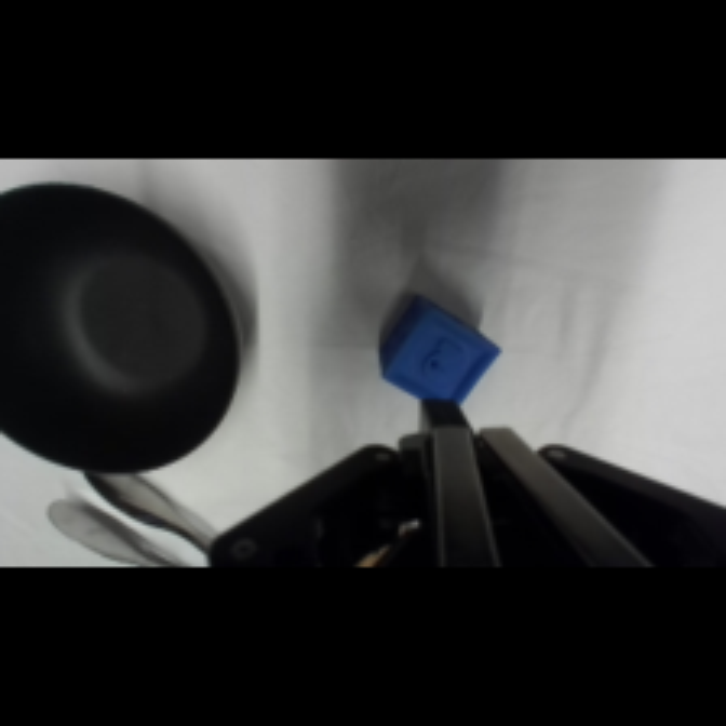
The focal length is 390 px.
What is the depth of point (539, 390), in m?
0.308
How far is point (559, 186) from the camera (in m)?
0.264
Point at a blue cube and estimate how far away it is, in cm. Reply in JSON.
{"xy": [439, 354], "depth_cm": 25.0}
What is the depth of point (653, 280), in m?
0.284
